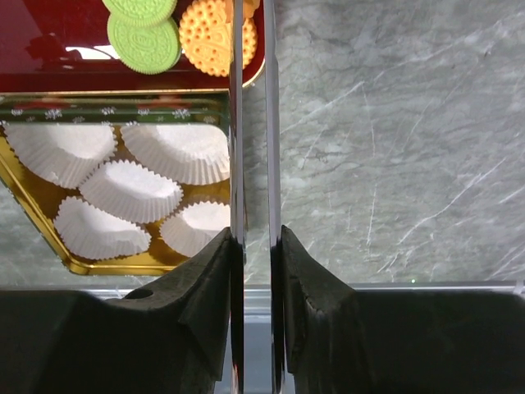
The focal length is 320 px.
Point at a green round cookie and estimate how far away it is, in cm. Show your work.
Pixel: (148, 49)
Edge pixels: (110, 43), (181, 47)
Apparent size = √((181 − 110)² + (47 − 43)²) = 71 px
Actual size ≈ 4.5 cm
Distance from the camera = focal length × actual size / apparent size = 320 × 4.5 / 71 = 20.3 cm
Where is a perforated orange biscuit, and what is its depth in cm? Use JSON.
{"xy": [205, 30], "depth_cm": 19.6}
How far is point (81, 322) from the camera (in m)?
0.035
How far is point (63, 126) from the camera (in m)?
0.239
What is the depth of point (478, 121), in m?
0.252
